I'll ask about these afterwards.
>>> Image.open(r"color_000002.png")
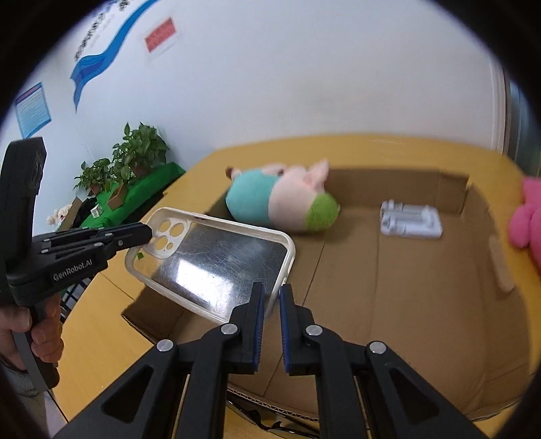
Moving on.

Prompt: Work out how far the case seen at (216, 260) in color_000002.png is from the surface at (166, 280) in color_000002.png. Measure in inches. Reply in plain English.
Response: distance from the case seen at (216, 260) in color_000002.png to the surface at (166, 280) in color_000002.png is roughly 2.0 inches

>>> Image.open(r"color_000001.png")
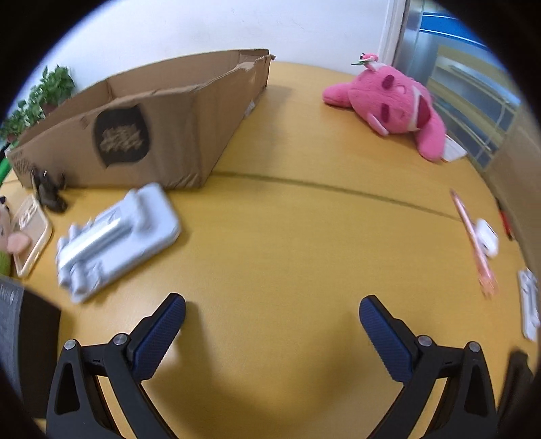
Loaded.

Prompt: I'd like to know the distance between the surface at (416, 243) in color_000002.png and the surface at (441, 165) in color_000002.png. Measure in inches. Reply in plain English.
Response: Between the surface at (416, 243) in color_000002.png and the surface at (441, 165) in color_000002.png, the distance is 13.3 inches.

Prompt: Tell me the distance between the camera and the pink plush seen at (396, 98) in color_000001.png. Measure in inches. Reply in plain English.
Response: The estimated depth of the pink plush seen at (396, 98) in color_000001.png from the camera is 8.3 inches.

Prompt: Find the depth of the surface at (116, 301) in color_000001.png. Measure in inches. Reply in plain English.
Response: In camera coordinates, the surface at (116, 301) in color_000001.png has a depth of 4.4 inches.

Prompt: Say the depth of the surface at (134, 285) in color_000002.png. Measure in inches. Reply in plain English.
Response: The camera sees the surface at (134, 285) in color_000002.png at a depth of 14.4 inches.

